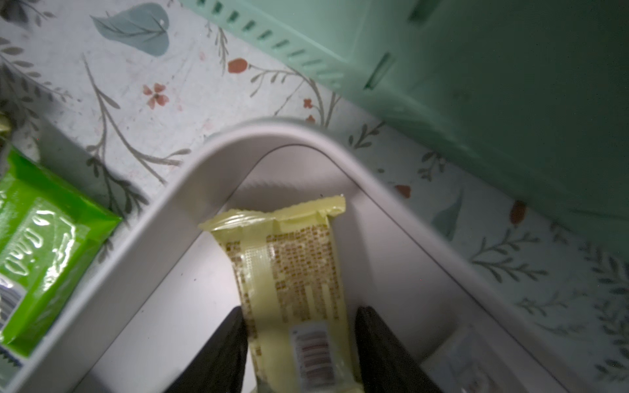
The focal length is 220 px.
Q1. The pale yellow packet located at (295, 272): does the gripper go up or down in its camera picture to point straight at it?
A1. up

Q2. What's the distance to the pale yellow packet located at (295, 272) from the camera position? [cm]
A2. 7.8 centimetres

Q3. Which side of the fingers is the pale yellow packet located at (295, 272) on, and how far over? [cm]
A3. left by 0.4 centimetres

